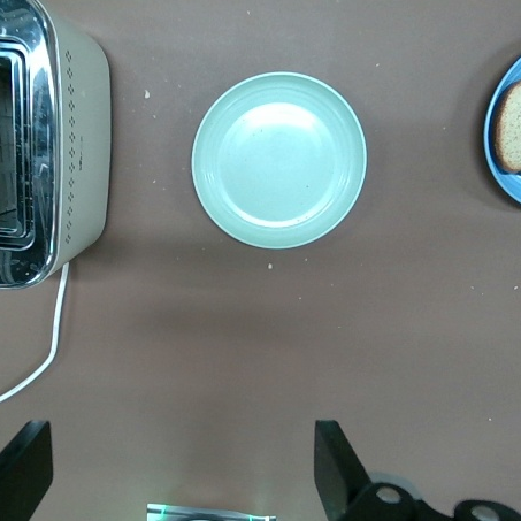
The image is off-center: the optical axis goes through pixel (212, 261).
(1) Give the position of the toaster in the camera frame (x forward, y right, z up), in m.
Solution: [0.347, -0.146, 0.144]
